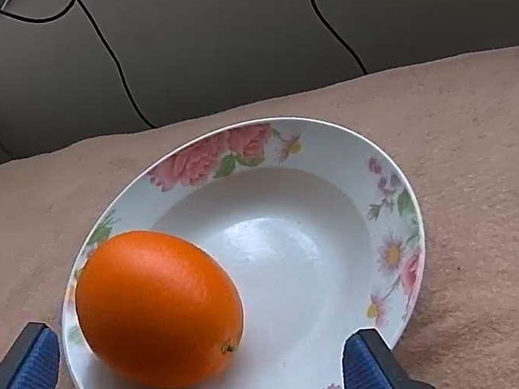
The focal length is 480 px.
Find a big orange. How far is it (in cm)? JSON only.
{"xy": [157, 306], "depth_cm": 17.9}
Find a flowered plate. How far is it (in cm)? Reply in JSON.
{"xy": [303, 208], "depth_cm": 24.1}
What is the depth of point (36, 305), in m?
0.299
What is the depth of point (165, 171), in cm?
27.8
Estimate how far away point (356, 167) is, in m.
0.220
